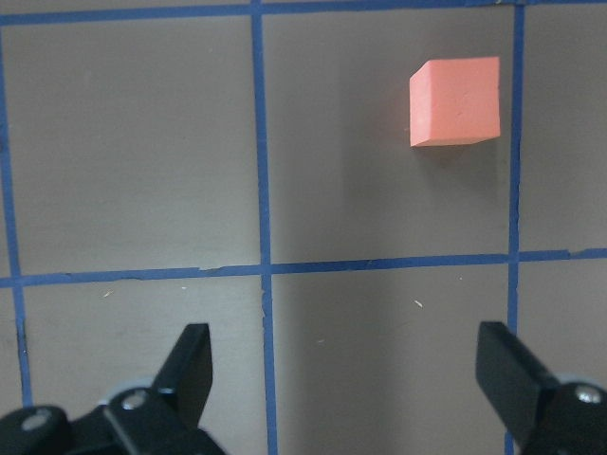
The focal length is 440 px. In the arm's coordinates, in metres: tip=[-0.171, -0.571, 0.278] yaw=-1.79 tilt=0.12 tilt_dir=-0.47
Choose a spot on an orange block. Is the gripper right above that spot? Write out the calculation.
Orange block: pixel (453, 94)
Where the gripper would land: (321, 241)
Error right in the picture ≈ 0.106 m
Error up in the picture ≈ 0.125 m
Picture right, in the arm's axes = (cos(yaw), sin(yaw)) = (cos(-1.79), sin(-1.79)) = (-0.217, -0.976)
Picture up, in the arm's axes = (-sin(yaw), cos(yaw)) = (0.976, -0.217)
Move = error right * picture right + error up * picture up = 0.106 * (-0.217, -0.976) + 0.125 * (0.976, -0.217) = (0.099, -0.131) m
Target = tip + move = (-0.171, -0.571) + (0.099, -0.131) = (-0.072, -0.702) m
Length of the move = sqrt(0.099^2 + (-0.131)^2) = 0.164 m
Lined up (within 0.02 m)? 0.164 >= 0.02, so no
